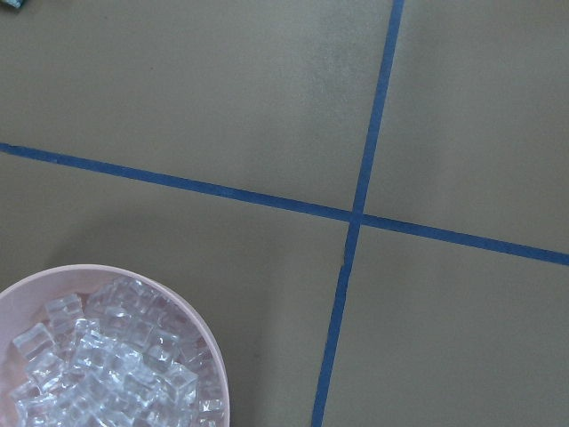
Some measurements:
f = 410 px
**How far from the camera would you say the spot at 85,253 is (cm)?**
38.5 centimeters

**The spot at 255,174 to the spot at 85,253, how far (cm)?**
17.5 centimeters

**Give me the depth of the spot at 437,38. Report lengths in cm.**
38.6 centimeters

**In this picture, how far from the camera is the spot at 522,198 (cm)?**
37.1 centimeters

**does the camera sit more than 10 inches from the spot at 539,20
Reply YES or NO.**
YES

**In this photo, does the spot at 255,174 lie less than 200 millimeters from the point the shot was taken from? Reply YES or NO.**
NO

